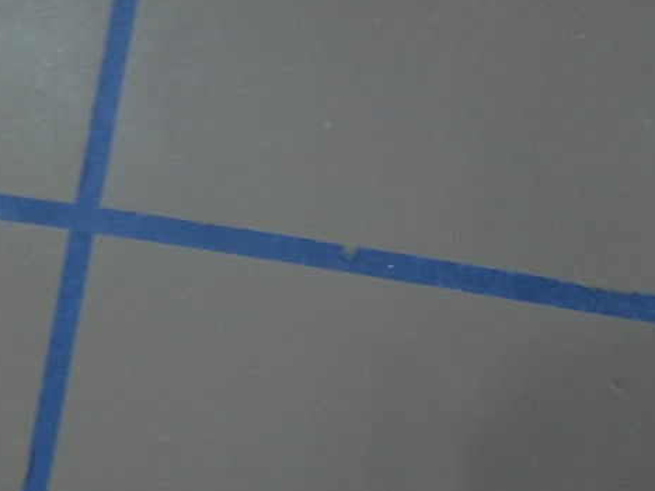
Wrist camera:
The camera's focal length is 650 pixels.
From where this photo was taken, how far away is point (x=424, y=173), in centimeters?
23.6
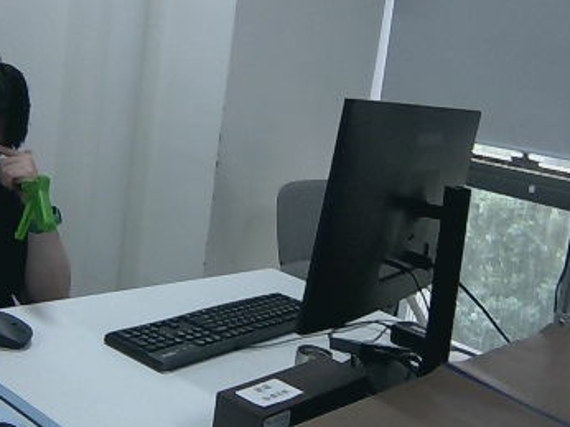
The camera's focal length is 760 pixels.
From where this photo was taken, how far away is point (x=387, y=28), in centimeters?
273.0
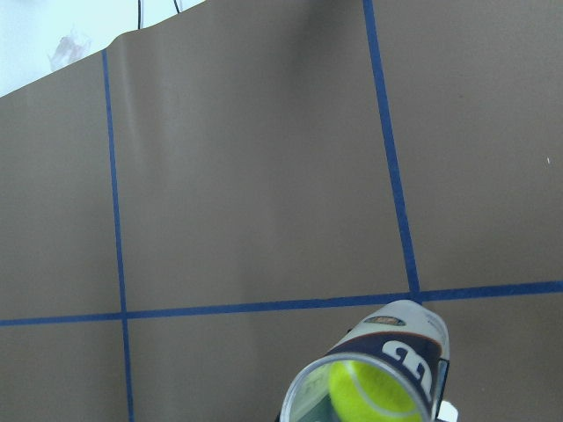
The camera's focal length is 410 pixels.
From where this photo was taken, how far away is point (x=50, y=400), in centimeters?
63.3
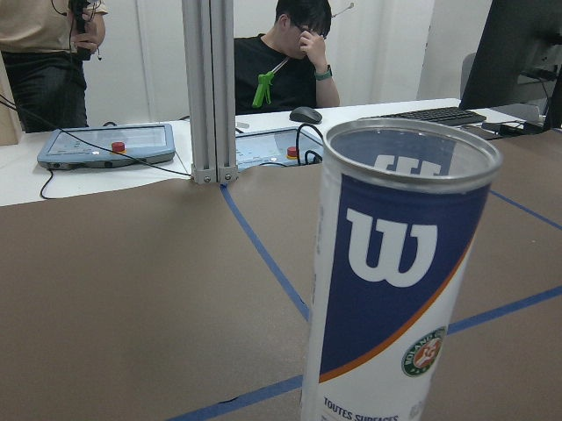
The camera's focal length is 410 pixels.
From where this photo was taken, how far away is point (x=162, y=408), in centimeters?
29.4
